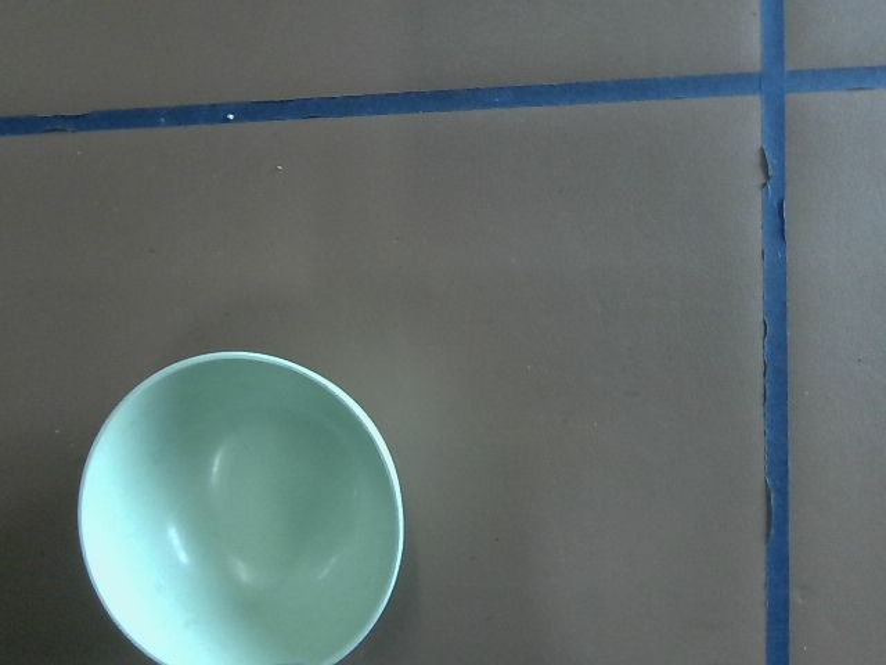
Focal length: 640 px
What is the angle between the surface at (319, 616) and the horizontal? about 59°
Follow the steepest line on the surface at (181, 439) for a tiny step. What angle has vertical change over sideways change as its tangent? about 50°
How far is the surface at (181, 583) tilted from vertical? about 38°
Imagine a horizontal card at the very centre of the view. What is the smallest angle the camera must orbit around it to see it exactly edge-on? about 84°
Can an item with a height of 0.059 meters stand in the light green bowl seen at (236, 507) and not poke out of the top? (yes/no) no
